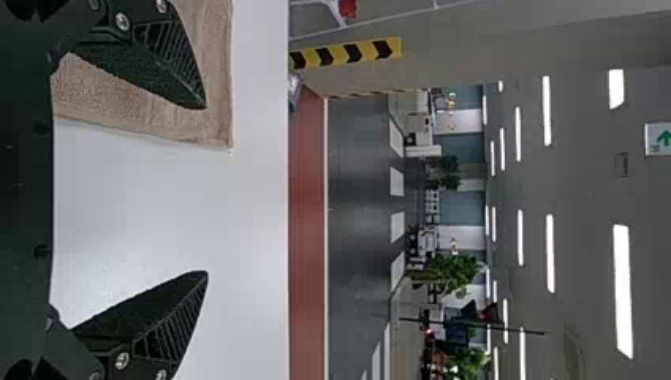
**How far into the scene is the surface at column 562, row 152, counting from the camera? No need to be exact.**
Roughly 5.0m

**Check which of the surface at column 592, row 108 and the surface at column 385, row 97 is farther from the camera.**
The surface at column 385, row 97

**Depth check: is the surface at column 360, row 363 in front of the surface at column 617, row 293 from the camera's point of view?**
No

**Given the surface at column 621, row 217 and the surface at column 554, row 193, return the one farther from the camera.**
The surface at column 554, row 193

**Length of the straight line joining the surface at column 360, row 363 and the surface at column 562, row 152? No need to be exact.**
Roughly 4.1m

